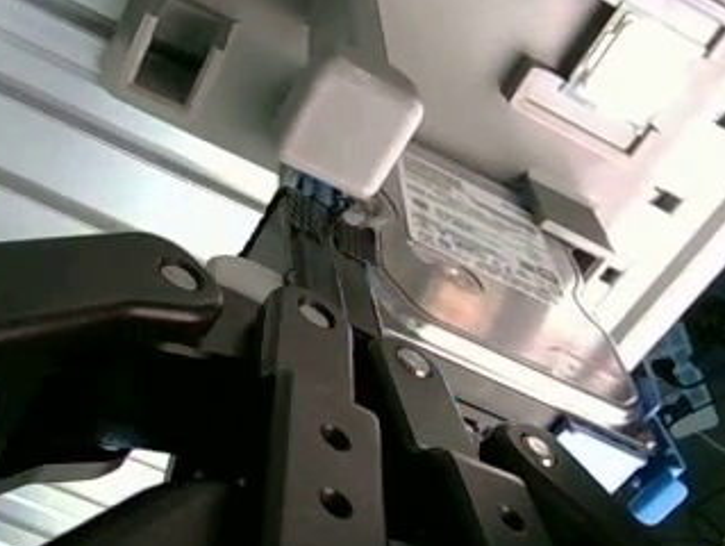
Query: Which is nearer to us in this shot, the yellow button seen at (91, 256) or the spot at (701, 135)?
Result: No yellow button visible
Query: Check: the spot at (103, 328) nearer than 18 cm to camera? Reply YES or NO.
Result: YES
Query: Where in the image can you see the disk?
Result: (512, 265)
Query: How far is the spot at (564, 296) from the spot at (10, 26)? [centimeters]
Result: About 23.0 cm
